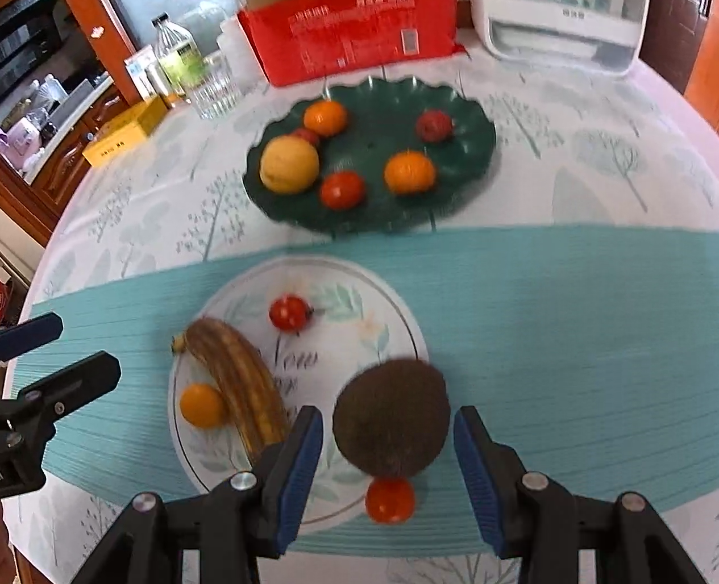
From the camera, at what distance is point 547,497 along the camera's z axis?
61mm

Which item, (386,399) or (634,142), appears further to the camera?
(634,142)

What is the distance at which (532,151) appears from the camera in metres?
0.290

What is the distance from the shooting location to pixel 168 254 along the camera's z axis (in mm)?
323

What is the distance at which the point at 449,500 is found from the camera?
17.0 cm

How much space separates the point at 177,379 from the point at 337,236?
17.6cm

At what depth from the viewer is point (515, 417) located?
0.186m

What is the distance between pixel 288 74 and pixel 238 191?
233 millimetres

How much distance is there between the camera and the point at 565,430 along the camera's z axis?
0.173 meters

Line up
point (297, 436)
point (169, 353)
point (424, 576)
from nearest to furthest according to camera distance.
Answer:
point (297, 436) < point (424, 576) < point (169, 353)

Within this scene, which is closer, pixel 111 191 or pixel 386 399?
pixel 386 399

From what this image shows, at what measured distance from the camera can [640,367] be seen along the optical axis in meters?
0.177

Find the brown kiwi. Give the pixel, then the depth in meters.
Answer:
[391, 420], 0.148 meters

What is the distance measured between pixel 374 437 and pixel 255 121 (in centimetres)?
43.1

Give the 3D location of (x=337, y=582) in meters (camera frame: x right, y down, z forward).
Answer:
(-0.018, 0.175, 0.156)

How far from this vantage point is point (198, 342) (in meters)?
0.226

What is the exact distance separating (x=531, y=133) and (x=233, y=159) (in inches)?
13.26

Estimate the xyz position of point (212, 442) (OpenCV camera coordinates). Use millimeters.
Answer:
(-109, 106, 218)
